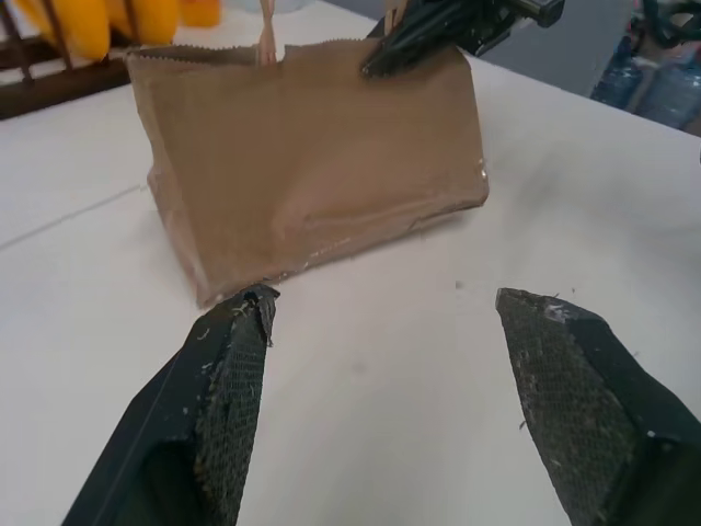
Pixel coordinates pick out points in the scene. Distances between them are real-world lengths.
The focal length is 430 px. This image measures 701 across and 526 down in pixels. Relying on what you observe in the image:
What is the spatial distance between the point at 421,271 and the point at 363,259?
39 millimetres

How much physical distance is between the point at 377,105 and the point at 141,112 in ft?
0.414

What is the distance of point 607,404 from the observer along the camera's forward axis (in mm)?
63

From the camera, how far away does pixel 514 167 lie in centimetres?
39.0

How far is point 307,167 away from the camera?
25.2cm

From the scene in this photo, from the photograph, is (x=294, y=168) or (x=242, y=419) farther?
(x=294, y=168)

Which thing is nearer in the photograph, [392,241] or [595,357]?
[595,357]

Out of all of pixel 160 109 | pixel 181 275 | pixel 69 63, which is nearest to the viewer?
pixel 160 109

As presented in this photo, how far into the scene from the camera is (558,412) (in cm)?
7.5

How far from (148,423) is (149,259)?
0.233 metres

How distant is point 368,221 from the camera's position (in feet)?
0.921

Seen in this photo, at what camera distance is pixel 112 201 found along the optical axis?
0.305 metres

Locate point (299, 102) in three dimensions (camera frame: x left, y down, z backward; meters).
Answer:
(0.027, -0.090, -0.235)

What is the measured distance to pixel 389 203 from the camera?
0.283 m

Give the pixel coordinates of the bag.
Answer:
[307,152]

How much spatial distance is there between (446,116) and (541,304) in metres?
0.217

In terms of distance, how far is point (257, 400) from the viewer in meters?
0.089

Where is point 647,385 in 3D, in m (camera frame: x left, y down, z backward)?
(-0.044, 0.017, -0.063)
